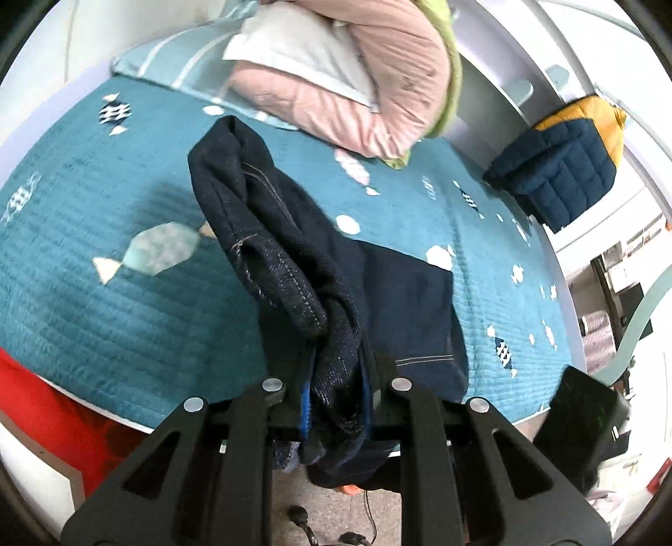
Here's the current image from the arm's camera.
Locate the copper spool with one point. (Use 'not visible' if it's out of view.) not visible
Point to the white pillow, then give the depth in m. (Use 'not visible' if it's out of view.) (336, 75), 0.412 meters
